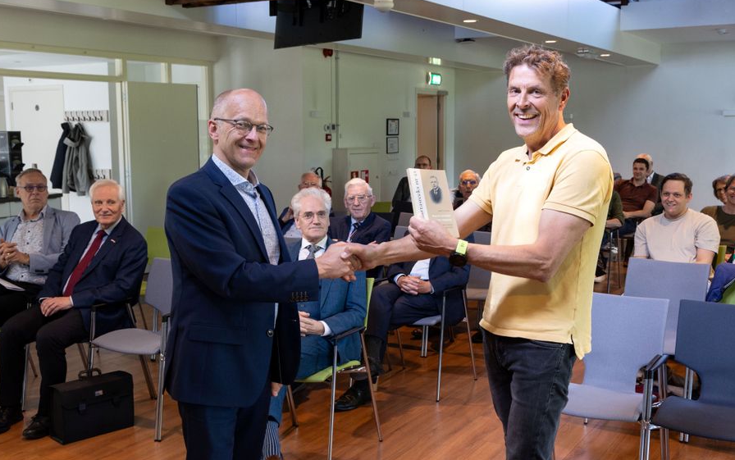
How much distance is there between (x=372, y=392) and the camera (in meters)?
4.37

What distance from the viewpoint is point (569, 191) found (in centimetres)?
208

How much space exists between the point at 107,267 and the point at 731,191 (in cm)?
520

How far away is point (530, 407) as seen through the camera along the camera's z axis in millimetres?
2159

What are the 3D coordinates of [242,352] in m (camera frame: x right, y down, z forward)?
(-0.38, 0.38, 2.34)

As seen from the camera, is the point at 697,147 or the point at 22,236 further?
the point at 697,147

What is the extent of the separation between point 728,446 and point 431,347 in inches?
99.8

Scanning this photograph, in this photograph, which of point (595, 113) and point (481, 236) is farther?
point (595, 113)

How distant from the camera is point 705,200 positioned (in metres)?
12.3

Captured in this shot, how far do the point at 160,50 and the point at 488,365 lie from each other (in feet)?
25.2

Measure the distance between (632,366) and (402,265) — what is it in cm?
231

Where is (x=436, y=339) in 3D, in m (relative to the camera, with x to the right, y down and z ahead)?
(0.59, 0.92, 6.45)

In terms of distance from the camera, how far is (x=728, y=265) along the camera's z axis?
471cm

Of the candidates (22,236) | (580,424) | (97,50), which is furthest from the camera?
(97,50)

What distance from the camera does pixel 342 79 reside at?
10752 millimetres

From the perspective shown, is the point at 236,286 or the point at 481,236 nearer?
the point at 236,286

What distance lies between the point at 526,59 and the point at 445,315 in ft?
10.6

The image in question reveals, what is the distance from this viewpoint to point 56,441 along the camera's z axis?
14.3 ft

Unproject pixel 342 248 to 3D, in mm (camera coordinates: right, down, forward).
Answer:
(-80, 58, 2442)

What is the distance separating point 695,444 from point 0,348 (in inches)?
161

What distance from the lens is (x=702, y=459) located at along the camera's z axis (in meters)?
4.04

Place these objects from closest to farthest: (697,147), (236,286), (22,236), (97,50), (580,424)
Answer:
(236,286), (580,424), (22,236), (97,50), (697,147)

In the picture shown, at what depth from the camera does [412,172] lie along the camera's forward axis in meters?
2.26
